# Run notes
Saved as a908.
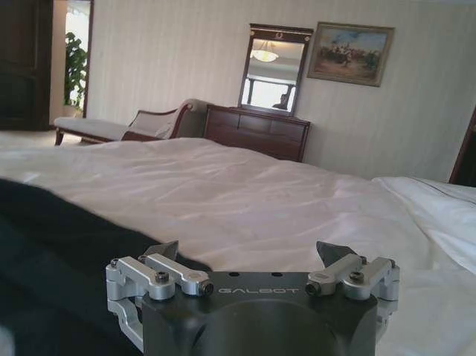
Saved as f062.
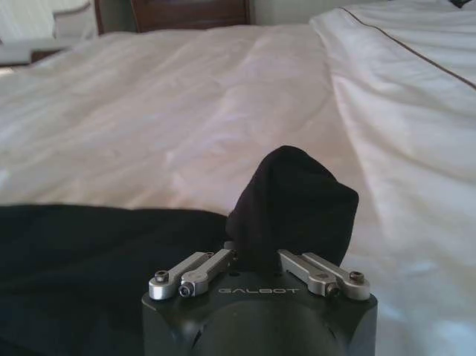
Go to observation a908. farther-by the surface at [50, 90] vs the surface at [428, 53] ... 1.59 metres.
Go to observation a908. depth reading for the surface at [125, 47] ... 4.02 metres.
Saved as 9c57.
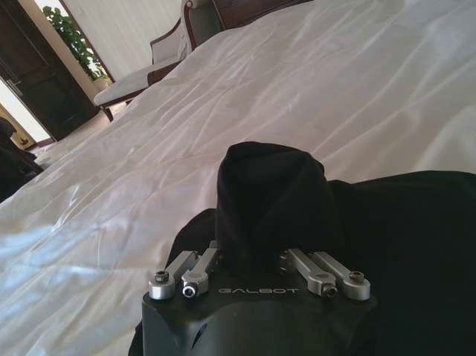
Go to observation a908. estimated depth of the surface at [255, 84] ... 3.57 metres.
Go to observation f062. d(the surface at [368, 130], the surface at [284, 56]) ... 0.47 metres.
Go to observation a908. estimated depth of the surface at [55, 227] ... 0.38 metres.
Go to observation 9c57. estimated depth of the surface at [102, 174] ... 0.61 metres.
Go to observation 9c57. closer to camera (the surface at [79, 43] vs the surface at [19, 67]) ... The surface at [19, 67].
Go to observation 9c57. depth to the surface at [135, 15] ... 3.60 metres.
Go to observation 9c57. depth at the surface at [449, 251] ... 0.19 metres.
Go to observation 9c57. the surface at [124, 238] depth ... 0.38 metres.
